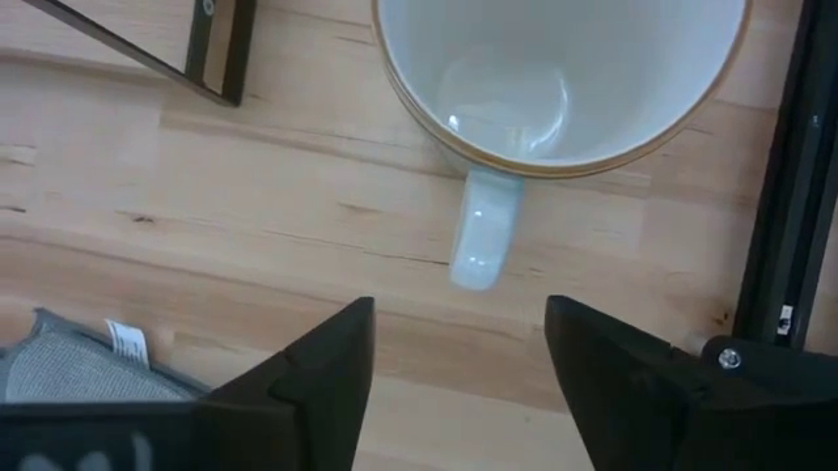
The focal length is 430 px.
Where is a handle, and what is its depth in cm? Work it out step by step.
Pixel: (478, 242)
Endpoints: (459, 224), (513, 236)
Span in the image = sqrt((513 - 459)**2 + (236 - 224)**2) = 55 px
Actual span ~ 1.7 cm
Distance = focal length * actual span / span in the image = 430 * 1.7 / 55 = 13.3 cm
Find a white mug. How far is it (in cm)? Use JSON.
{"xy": [563, 79], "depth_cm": 21.8}
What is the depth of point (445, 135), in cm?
10.8
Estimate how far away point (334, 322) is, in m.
0.088
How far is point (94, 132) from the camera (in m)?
0.237
